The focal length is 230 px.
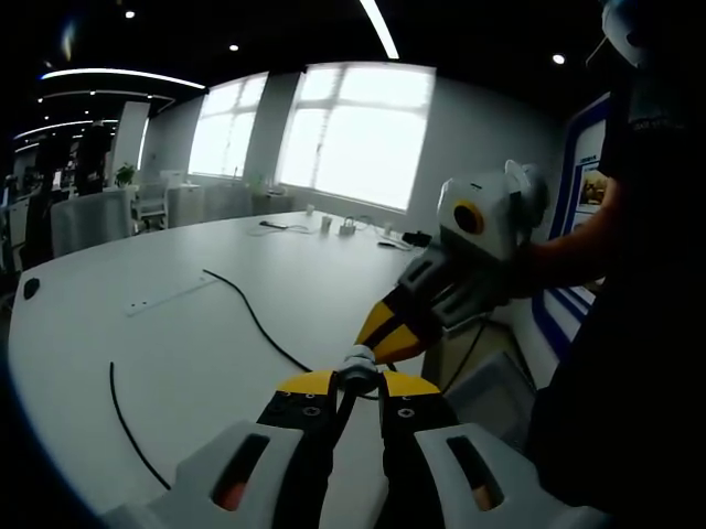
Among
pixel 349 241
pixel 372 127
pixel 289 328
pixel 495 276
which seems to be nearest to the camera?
pixel 495 276

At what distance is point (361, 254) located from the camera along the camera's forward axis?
115.4cm

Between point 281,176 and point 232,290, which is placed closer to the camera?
point 232,290

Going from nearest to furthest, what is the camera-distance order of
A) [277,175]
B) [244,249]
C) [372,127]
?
1. [244,249]
2. [372,127]
3. [277,175]

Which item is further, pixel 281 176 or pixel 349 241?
pixel 281 176

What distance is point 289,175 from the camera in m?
2.766

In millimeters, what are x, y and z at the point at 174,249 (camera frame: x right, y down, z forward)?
(-685, -65, 677)

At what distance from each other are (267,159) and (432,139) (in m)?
2.124

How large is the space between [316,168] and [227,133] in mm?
1988

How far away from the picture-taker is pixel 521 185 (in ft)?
0.422

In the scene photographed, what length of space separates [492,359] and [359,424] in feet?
0.709

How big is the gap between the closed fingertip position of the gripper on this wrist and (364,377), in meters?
0.004

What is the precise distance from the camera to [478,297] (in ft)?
0.532

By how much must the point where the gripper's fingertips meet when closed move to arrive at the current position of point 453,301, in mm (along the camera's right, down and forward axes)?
(71, -32, 53)

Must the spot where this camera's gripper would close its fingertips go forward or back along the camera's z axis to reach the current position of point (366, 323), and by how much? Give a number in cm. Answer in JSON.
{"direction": "forward", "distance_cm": 7.4}

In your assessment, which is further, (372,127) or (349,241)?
(372,127)

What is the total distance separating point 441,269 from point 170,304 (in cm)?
55.9

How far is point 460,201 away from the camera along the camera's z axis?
153mm

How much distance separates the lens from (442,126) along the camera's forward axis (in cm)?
196.9

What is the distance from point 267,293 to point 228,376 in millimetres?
302

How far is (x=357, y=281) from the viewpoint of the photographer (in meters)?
0.813

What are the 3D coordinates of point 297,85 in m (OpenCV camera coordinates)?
(-0.814, -2.450, 2.367)

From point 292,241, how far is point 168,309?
740 millimetres

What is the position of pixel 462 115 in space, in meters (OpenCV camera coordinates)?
(1.084, -1.570, 1.860)

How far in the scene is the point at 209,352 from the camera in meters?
0.338

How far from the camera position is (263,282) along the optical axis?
640 millimetres

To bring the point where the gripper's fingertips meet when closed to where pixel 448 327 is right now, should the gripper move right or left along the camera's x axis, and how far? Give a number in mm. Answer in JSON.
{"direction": "right", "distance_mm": 63}
